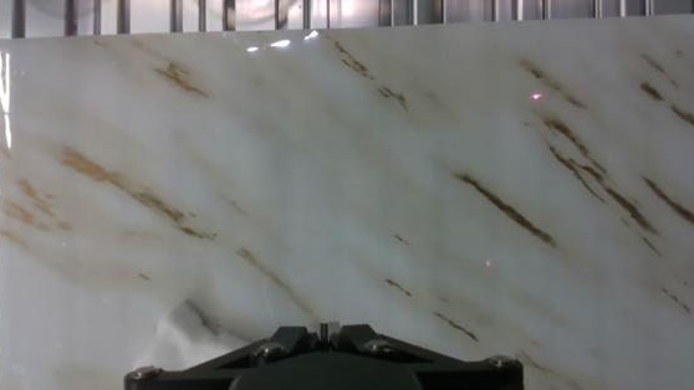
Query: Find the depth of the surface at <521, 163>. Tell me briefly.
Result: Depth: 0.432 meters.
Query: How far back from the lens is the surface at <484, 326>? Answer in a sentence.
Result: Its depth is about 0.431 meters.
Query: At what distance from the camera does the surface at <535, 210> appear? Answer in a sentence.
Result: It's roughly 0.433 meters from the lens.
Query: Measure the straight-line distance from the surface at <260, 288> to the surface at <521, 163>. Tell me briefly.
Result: roughly 0.221 meters
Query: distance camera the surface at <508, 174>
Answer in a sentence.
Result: The depth is 0.432 meters.
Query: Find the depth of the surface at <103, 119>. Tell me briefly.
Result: Around 0.422 meters.
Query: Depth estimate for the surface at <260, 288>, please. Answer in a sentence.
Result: The surface at <260, 288> sits about 0.426 meters away.
